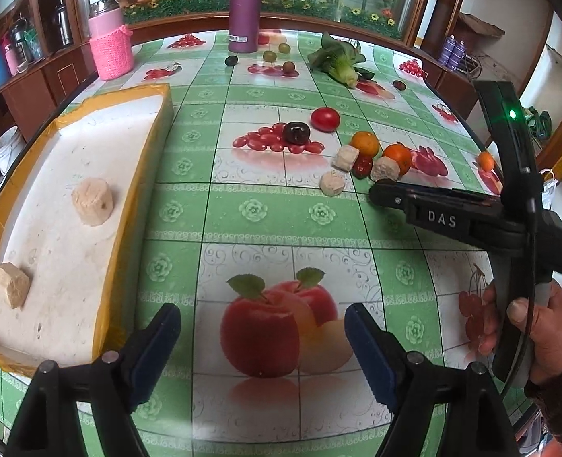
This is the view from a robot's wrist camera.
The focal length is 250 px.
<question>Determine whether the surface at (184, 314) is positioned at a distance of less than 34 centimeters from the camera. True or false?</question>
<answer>True</answer>
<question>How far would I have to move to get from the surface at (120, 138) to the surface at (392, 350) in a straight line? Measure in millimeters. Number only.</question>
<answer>309</answer>
